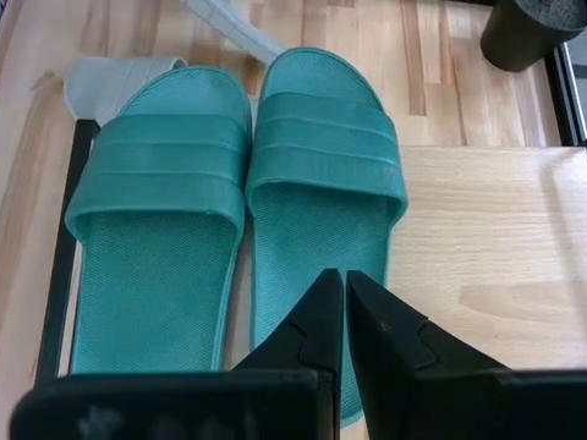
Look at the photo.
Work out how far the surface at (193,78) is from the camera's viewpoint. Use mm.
291 millimetres
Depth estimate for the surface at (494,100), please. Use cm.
52.1 centimetres
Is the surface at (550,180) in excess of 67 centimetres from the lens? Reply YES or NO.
NO
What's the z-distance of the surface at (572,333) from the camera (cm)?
27.8 centimetres
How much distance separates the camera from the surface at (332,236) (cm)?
27.0 centimetres
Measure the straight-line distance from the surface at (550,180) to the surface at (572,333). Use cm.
12.2 centimetres
